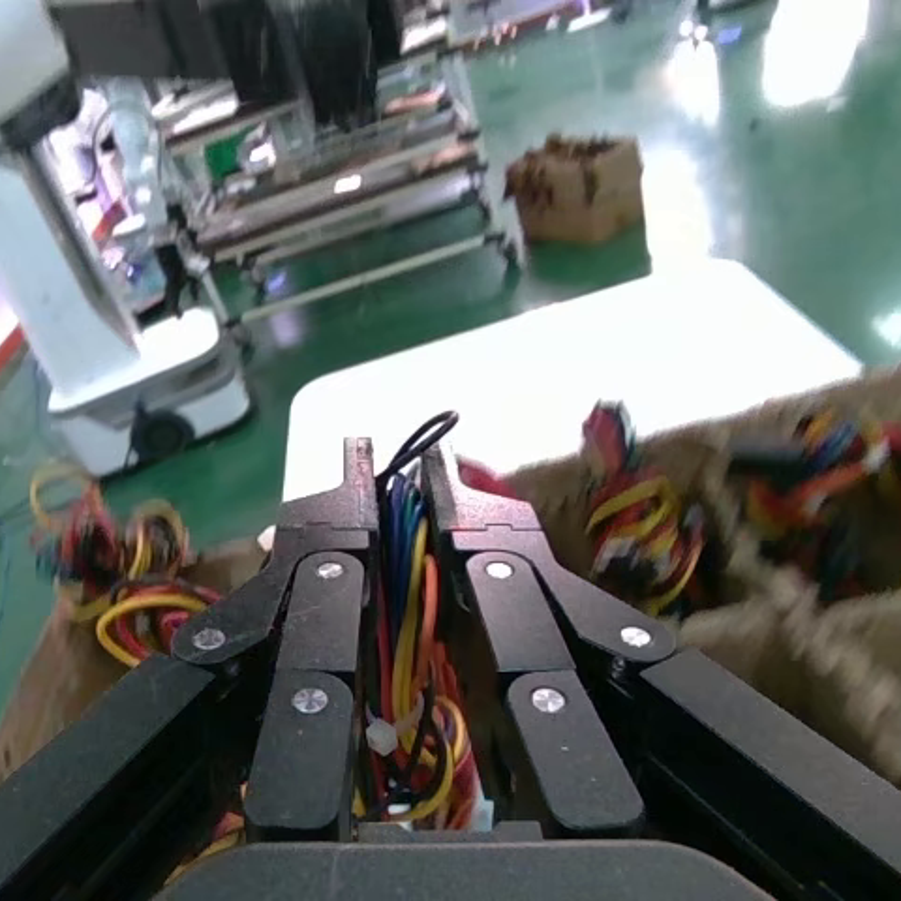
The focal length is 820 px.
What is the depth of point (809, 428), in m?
0.29
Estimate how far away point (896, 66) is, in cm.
346.0
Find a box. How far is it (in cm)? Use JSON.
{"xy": [577, 177], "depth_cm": 297.5}
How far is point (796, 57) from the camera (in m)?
3.96
